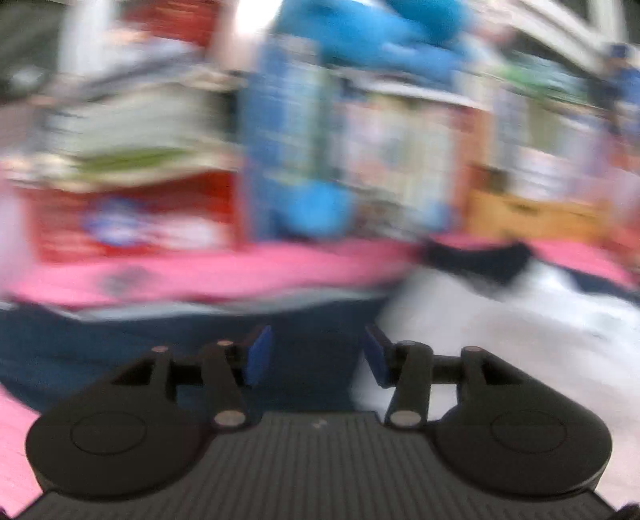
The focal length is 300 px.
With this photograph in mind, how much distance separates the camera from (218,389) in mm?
71

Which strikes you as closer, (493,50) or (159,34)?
(159,34)

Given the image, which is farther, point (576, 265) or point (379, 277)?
point (576, 265)

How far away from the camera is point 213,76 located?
290 millimetres

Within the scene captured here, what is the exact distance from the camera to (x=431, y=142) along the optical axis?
425mm

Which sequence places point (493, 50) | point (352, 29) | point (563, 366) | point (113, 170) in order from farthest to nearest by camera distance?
1. point (493, 50)
2. point (352, 29)
3. point (113, 170)
4. point (563, 366)

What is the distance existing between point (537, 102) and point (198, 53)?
0.609 metres

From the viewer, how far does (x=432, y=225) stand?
0.488 m

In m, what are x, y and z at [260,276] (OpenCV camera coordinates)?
(-0.071, 0.021, 0.358)

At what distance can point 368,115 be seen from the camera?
385 millimetres

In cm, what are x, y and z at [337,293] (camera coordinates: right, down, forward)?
(1.9, 3.6, 31.1)

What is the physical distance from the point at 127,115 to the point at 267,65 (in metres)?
0.174

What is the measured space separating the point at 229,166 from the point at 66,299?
0.893 ft

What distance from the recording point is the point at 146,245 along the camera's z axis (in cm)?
37.2

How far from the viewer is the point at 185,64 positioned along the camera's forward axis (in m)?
0.250

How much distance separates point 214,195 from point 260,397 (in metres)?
0.257

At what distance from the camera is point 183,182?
0.341 metres

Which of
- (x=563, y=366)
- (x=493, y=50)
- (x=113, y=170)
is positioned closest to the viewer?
(x=563, y=366)

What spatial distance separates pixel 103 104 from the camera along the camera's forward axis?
0.815 ft

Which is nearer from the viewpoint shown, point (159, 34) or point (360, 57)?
point (159, 34)

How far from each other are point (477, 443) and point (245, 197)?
36.9 centimetres

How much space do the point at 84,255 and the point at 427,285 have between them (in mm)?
488

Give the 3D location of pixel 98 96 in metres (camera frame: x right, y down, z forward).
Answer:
(-0.264, -0.195, 0.244)
